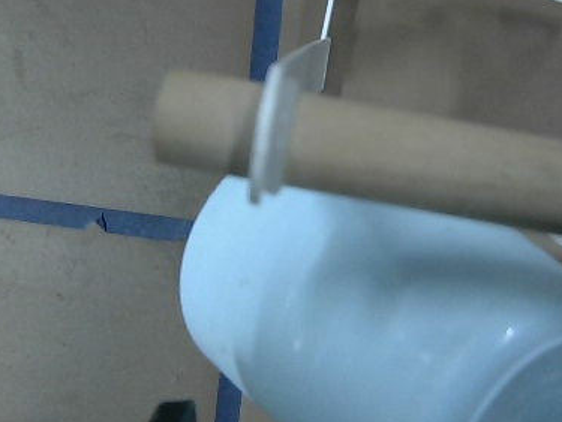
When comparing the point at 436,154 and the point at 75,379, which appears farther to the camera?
the point at 75,379

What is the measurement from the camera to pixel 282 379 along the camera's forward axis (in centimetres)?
14.5

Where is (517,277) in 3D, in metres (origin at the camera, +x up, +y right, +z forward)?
(-0.012, 0.042, 0.121)

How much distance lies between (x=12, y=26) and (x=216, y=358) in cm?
16.5

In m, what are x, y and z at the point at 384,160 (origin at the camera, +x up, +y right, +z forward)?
(0.006, 0.013, 0.089)

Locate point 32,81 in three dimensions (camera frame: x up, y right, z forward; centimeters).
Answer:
(5.0, -9.5, 27.5)

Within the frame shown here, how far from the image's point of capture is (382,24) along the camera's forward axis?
0.249 m

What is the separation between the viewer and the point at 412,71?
0.253 metres

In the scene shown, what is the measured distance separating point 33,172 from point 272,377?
0.570ft

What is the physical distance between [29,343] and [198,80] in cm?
24.4

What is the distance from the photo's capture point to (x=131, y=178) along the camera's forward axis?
0.280 meters

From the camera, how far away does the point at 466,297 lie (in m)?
0.120

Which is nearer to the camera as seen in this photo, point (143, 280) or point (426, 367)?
point (426, 367)

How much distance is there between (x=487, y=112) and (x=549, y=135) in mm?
25

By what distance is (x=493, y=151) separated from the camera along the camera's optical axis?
0.089m

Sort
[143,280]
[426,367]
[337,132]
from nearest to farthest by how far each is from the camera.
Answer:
[337,132] → [426,367] → [143,280]

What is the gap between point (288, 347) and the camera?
0.143 m

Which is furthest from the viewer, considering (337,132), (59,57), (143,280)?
(143,280)

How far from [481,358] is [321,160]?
4.8 centimetres

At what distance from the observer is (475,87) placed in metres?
0.252

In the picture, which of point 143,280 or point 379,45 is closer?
point 379,45

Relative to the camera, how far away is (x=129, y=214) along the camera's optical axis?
0.284 m
